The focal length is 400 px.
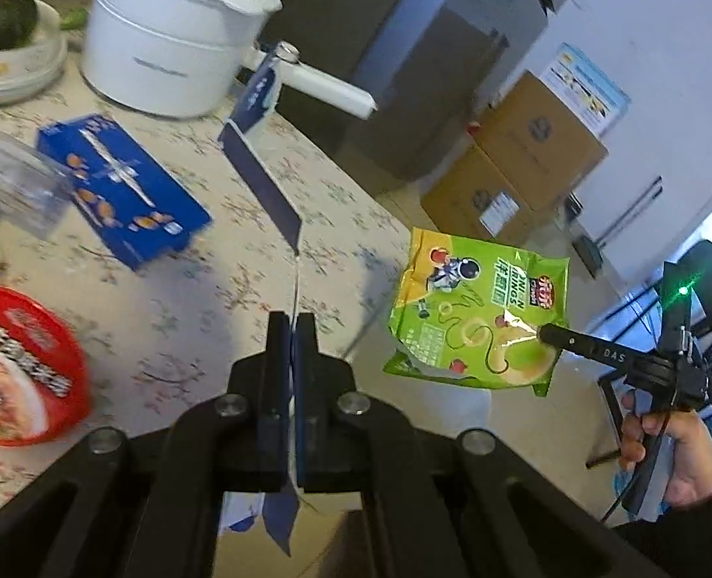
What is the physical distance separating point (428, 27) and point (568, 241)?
6.799 feet

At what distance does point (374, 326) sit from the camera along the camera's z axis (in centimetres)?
38.6

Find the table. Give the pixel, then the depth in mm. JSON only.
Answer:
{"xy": [190, 308], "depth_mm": 296}

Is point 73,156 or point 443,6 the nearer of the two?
point 73,156

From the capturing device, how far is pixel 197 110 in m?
0.408

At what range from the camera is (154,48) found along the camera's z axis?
306 mm

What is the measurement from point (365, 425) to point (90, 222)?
0.979 ft

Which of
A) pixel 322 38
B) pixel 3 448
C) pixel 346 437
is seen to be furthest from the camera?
pixel 322 38

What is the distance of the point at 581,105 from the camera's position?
2.911 feet

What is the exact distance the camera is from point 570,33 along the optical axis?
1.918m

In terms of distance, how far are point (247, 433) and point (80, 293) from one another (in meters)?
0.243

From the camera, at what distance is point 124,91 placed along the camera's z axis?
34.1 cm

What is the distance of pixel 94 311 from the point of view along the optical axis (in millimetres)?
244

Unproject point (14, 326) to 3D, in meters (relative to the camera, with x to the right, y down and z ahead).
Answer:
(-0.207, 0.033, 0.184)

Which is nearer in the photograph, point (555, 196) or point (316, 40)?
point (316, 40)

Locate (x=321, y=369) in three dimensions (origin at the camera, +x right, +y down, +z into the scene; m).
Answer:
(-0.008, 0.020, 0.098)

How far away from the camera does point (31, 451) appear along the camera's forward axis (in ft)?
0.550

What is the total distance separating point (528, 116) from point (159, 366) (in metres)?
1.110
